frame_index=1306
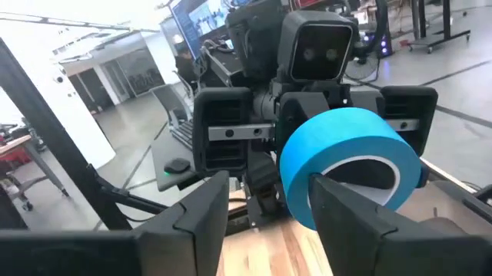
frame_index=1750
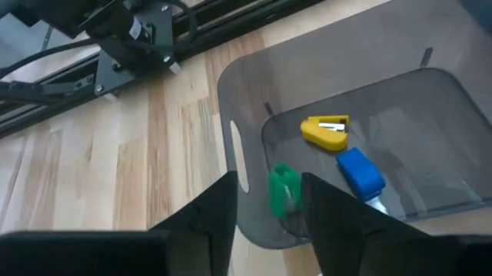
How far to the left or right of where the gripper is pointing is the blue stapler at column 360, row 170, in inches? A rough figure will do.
Right: 3 inches
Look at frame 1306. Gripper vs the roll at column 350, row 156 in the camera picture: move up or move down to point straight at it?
Up
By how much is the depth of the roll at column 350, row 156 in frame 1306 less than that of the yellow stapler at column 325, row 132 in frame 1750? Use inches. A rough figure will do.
4 inches
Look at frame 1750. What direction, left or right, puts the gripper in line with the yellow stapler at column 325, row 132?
Right
